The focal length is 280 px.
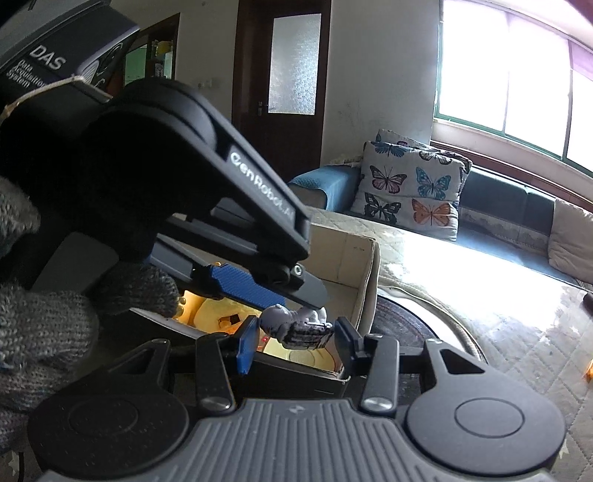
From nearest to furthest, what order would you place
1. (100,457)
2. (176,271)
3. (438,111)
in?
(100,457) → (176,271) → (438,111)

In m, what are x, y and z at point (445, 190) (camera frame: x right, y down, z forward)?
(0.815, -0.385, 1.330)

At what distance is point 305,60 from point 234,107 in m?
0.74

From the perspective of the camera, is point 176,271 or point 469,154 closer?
point 176,271

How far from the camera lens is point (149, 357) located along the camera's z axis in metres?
0.08

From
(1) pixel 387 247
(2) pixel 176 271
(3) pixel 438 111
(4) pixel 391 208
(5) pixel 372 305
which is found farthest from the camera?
(3) pixel 438 111

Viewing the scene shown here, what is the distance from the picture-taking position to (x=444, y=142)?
1.92 m

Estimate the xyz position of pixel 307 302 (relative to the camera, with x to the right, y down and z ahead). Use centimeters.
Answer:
(0.5, 2.3, 14.8)

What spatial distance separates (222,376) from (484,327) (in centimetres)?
33.8

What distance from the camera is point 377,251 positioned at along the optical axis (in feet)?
0.94

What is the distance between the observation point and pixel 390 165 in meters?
1.42

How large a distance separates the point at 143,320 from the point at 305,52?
8.003 ft

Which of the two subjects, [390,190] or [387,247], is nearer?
[387,247]

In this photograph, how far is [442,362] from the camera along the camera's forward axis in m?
0.07

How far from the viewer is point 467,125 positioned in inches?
70.35

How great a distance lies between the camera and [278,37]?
183.6 cm

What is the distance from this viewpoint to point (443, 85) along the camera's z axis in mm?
1793

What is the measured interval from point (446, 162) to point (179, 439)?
162.4 centimetres

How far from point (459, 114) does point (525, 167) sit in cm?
73.3

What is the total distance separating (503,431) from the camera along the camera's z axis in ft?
0.12

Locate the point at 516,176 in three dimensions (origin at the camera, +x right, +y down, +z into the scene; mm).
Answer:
(1593, -612, 1473)

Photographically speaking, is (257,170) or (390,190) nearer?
(257,170)

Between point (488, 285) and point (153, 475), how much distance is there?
468 millimetres
